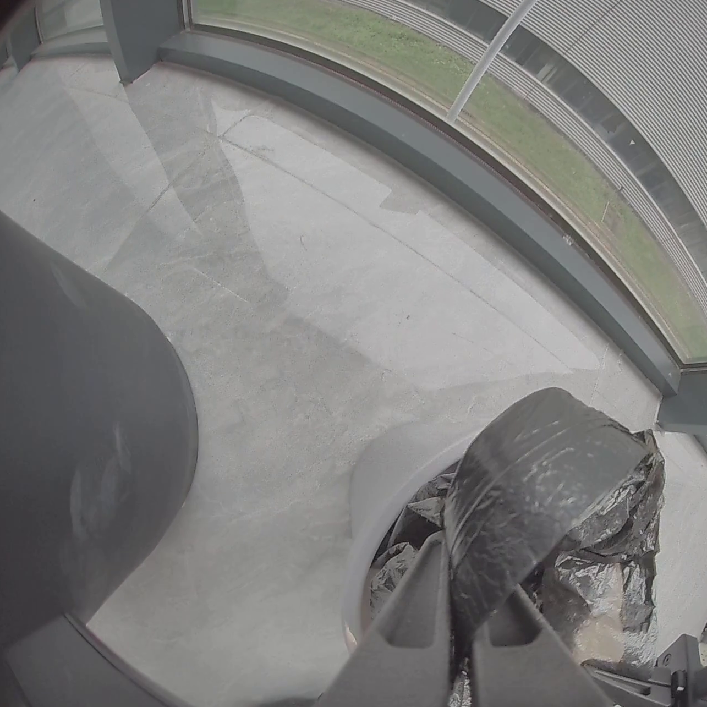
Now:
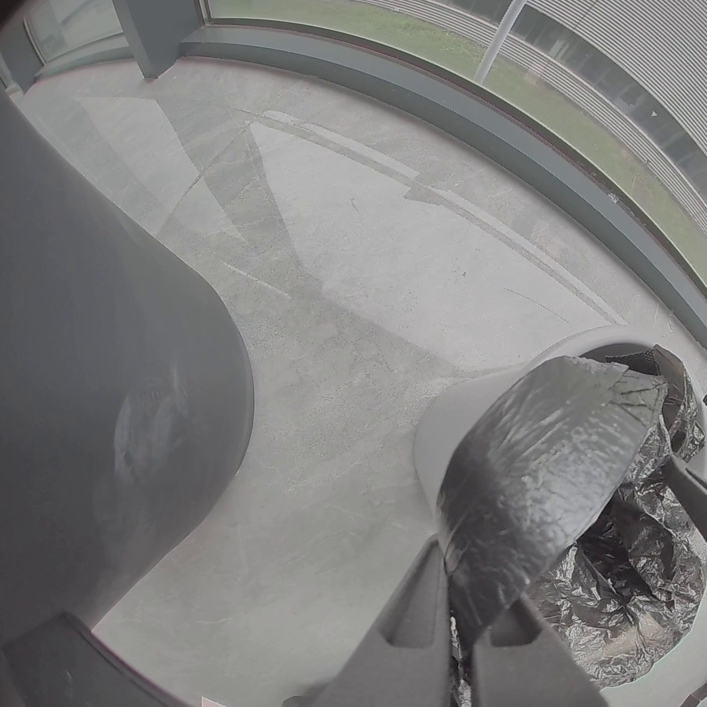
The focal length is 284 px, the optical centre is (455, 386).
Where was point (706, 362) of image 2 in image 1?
[655, 398]
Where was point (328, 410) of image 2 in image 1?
[268, 449]
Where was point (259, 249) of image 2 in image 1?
[206, 284]
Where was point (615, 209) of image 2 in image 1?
[569, 251]
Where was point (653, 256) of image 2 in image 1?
[605, 299]
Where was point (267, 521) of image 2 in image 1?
[212, 551]
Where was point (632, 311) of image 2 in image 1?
[580, 352]
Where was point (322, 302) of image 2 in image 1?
[264, 342]
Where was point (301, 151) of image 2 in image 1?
[254, 181]
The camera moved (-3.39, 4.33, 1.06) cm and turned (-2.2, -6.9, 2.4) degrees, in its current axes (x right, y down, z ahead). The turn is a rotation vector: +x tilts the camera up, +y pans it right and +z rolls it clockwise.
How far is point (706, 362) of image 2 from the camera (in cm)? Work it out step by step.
Match in image 1: (655, 398)
Lens distortion: too large to triangulate
Estimated depth: about 52.3 cm
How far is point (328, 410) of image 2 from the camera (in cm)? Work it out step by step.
Match in image 1: (268, 449)
Lens distortion: too large to triangulate
Estimated depth: about 31.1 cm
